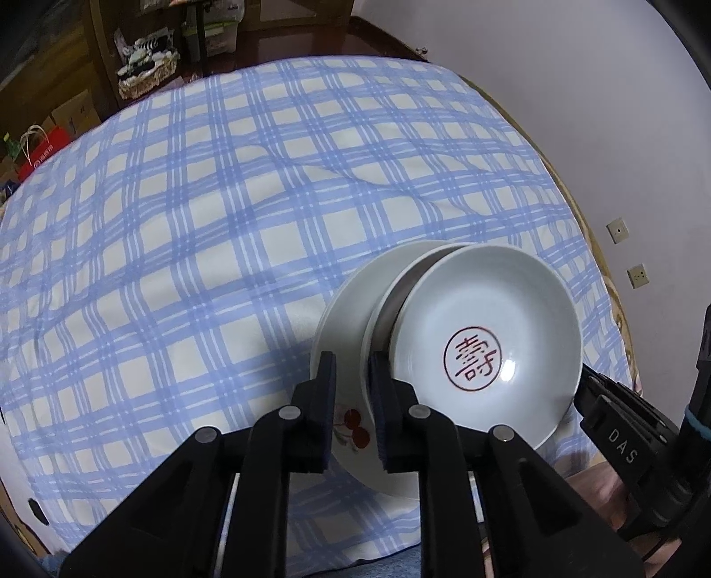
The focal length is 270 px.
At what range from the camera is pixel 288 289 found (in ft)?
0.632

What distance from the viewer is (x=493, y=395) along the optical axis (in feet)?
0.482

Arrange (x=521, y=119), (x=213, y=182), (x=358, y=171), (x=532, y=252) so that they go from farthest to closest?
(x=521, y=119)
(x=532, y=252)
(x=358, y=171)
(x=213, y=182)

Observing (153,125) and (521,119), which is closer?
(153,125)

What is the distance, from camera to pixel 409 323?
0.139 meters

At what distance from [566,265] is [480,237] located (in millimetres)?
151

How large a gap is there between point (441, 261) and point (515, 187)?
0.252 meters

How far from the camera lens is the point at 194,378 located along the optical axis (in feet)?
0.539

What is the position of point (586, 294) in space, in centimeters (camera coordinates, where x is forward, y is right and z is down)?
(26.2, 30.8, 0.6)

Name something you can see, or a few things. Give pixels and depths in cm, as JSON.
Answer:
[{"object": "white cherry plate", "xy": [342, 320], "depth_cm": 16.1}, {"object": "blue checked cloth", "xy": [200, 249], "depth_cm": 17.8}]

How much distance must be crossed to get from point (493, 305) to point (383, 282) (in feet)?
0.230

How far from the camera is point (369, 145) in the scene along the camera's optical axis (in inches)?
9.94

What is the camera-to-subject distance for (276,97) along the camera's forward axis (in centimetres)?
26.0

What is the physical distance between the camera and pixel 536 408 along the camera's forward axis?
0.130 meters

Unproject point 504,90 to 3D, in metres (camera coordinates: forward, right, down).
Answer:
(0.832, 0.673, -0.881)

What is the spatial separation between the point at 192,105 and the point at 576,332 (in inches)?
16.94

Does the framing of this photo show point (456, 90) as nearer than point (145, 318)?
No

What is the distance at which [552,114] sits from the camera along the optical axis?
27.65 inches
